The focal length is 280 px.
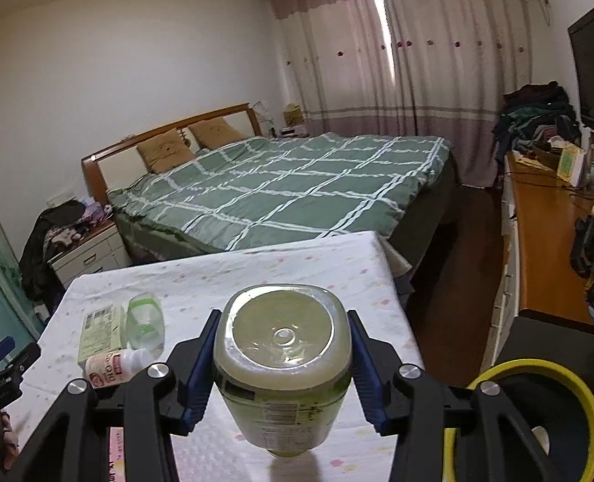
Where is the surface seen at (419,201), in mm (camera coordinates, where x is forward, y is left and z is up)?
(1151, -537, 176)

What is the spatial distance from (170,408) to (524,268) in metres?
0.81

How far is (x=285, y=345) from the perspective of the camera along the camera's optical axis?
0.09m

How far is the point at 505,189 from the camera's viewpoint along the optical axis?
1454 millimetres

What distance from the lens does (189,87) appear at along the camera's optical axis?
2.38 m

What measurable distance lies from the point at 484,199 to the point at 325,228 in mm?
2175

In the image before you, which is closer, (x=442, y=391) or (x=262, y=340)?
(x=442, y=391)

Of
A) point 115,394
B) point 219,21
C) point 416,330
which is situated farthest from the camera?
point 219,21

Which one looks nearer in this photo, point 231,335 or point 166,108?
point 231,335

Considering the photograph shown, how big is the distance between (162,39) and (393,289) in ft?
9.79

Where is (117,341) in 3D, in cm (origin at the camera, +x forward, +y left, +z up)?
(30.1, 23.5, -13.2)

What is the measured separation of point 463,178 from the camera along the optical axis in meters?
2.46

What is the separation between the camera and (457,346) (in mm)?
1088

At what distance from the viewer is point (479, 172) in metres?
2.32

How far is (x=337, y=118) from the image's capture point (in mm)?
3050

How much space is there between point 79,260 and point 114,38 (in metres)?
1.99

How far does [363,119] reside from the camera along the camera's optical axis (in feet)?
9.44
